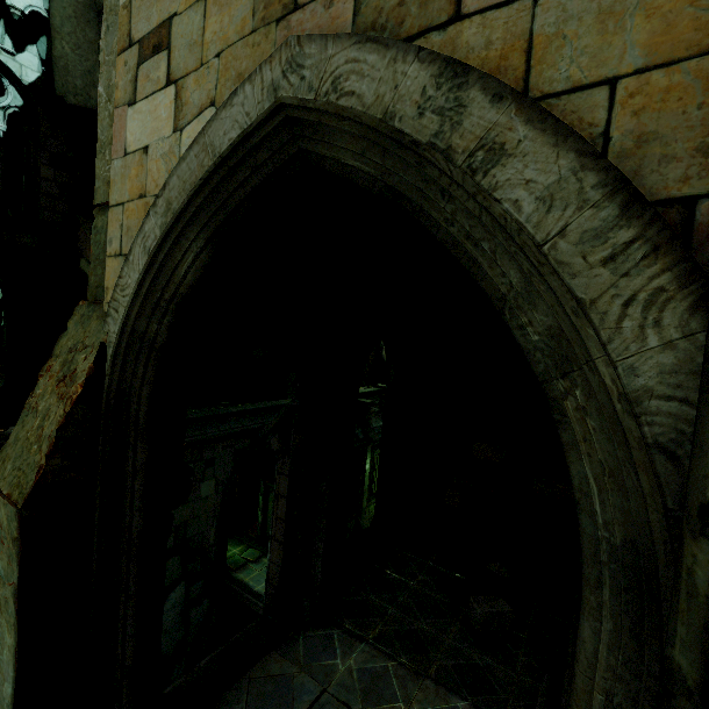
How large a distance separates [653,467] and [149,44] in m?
3.84

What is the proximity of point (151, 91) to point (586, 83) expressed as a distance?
2829mm

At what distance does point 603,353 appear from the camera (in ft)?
3.72

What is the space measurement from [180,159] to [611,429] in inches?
106

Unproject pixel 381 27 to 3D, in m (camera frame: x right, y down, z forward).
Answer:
(0.12, -1.45, 1.65)

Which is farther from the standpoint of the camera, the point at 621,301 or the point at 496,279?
the point at 496,279

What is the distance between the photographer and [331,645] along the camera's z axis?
17.3ft

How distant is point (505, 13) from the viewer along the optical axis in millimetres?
1378

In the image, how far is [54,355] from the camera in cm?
318

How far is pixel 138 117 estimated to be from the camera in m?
2.75

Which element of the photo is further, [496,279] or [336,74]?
[336,74]

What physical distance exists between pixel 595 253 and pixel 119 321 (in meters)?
2.97

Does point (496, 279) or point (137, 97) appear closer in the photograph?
point (496, 279)

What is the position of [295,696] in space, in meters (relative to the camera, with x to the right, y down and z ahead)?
(-0.70, 4.08, 4.42)

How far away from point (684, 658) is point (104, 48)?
16.4 feet

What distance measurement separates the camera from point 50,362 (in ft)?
10.3

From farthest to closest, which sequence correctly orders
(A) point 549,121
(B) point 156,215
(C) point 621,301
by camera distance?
1. (B) point 156,215
2. (A) point 549,121
3. (C) point 621,301

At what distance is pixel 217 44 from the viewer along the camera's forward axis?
226 cm

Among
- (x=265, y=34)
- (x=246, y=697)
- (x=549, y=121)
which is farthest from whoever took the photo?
(x=246, y=697)

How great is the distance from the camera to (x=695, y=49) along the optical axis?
43.2 inches

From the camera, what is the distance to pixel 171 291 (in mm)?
2628

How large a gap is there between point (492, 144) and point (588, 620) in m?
1.72

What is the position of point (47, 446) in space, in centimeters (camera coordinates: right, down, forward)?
(-222, 66, 265)
